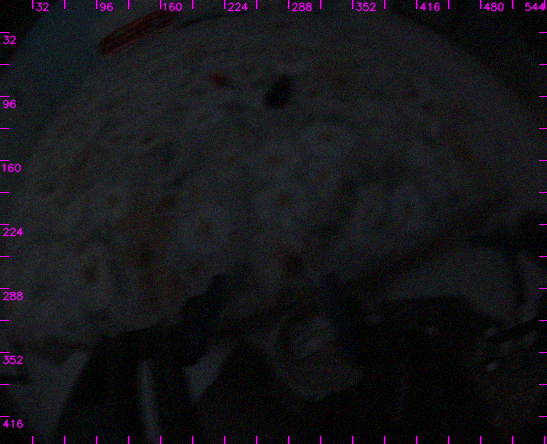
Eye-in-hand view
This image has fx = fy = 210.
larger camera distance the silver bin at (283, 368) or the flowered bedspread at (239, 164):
the silver bin
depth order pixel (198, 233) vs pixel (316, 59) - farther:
pixel (316, 59)
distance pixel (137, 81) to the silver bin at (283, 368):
95.2cm
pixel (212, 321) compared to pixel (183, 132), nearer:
pixel (212, 321)
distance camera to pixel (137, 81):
45.6cm
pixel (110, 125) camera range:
34.5cm
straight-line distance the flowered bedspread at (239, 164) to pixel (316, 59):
43.3cm
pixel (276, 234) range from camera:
22.9cm
